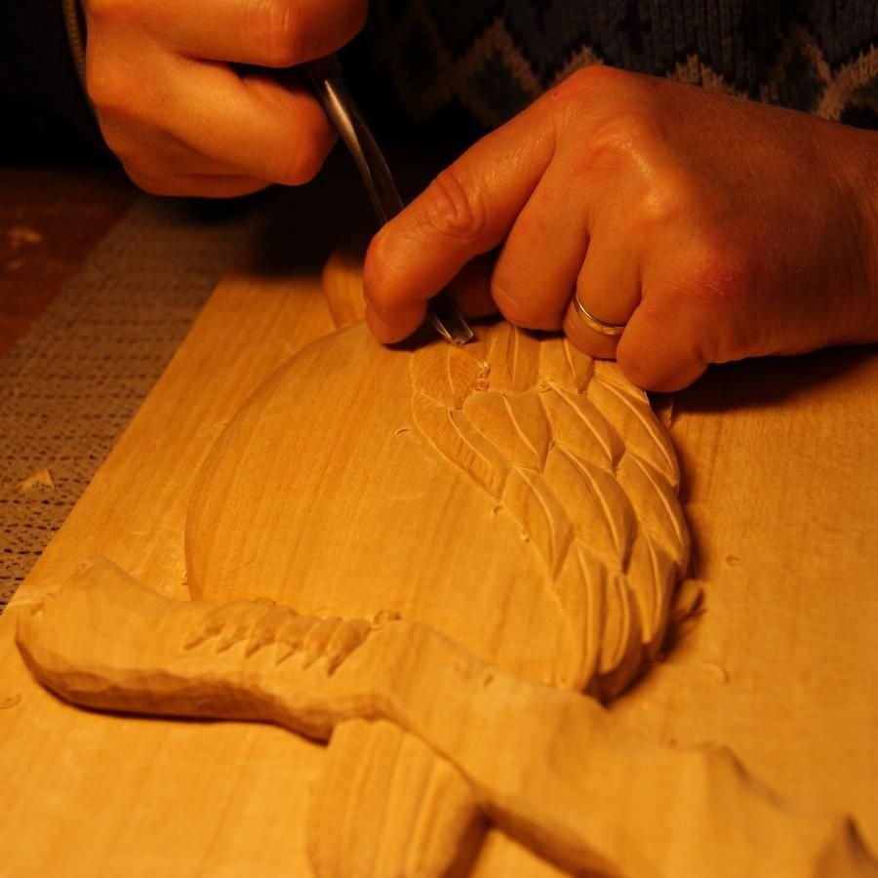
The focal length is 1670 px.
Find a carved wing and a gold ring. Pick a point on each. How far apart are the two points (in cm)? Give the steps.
Carved wing: pixel (568, 481), depth ≈ 54.3 cm
Gold ring: pixel (596, 322), depth ≈ 58.6 cm
Difference across the image ≈ 5.6 cm
Depth difference = 58.6 − 54.3 = 4.3 cm
Straight-line distance = √(difference across the image² + depth difference²) = √(5.6² + 4.3²) = 7.1 cm
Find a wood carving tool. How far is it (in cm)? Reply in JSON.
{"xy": [376, 176], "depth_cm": 60.8}
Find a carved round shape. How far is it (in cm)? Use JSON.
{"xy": [452, 502], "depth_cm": 54.7}
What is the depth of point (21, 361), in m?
0.689
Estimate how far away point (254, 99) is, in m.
0.599
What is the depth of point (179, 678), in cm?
51.1
